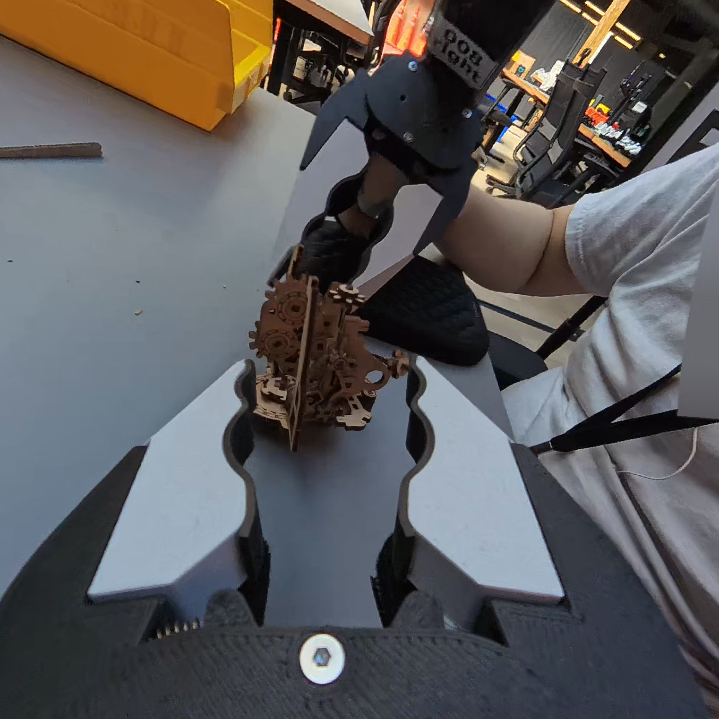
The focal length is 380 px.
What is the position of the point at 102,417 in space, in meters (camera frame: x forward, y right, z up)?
(0.166, -0.119, -0.027)

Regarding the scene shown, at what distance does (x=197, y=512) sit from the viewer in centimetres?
7.0

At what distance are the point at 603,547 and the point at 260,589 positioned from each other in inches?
5.15

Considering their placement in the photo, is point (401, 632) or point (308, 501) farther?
point (308, 501)

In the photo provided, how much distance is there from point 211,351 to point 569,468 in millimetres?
300

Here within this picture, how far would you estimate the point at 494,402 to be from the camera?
31.0cm

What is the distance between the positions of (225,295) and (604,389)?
0.311 metres

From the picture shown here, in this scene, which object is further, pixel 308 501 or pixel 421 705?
pixel 308 501

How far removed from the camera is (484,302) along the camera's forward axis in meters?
2.249

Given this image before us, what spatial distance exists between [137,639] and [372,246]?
20.8cm

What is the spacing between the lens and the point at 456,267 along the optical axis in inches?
17.26

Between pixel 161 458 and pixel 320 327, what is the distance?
105 millimetres

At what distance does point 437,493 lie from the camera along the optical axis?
7.8 centimetres

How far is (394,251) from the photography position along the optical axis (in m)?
0.229

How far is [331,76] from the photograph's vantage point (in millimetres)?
3192

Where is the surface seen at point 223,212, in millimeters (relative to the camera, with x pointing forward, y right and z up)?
(323, -115, 122)

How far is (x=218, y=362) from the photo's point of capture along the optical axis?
21.7cm

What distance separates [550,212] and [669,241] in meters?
0.136

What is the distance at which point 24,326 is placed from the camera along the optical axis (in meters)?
0.179

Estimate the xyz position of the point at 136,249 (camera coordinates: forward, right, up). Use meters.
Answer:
(0.249, -0.148, 0.072)
